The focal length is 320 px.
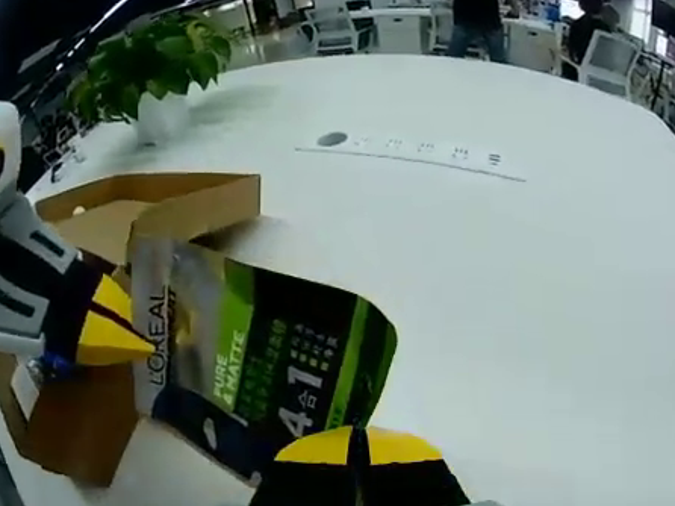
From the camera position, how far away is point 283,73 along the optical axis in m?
0.803

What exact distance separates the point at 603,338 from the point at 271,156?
425 mm

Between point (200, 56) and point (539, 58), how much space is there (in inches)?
103.45

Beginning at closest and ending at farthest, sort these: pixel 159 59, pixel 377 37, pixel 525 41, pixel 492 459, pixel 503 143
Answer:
1. pixel 492 459
2. pixel 503 143
3. pixel 159 59
4. pixel 525 41
5. pixel 377 37

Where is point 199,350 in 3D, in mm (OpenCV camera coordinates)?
(-75, 50, 153)

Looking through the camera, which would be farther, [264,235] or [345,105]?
[345,105]

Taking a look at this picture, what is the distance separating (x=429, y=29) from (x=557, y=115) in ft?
8.672

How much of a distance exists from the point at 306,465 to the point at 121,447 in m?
0.205

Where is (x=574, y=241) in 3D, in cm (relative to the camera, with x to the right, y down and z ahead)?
(21.4, -1.7, 23.2)

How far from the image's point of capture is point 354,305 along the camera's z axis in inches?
4.83

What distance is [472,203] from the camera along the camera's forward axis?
286mm

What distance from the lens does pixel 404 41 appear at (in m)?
2.388

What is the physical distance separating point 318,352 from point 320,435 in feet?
0.137

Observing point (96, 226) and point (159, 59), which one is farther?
point (159, 59)

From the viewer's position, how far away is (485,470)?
13.3cm

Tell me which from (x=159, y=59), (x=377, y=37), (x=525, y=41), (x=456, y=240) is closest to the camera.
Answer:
(x=456, y=240)

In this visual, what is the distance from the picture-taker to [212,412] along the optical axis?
0.150 m

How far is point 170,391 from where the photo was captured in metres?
0.161

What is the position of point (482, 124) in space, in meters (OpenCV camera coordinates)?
(0.204, -0.191, 0.403)

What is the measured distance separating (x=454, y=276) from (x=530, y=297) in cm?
6.2

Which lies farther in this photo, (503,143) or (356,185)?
(503,143)

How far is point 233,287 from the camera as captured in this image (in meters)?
0.144

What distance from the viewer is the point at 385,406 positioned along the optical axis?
17.3 centimetres
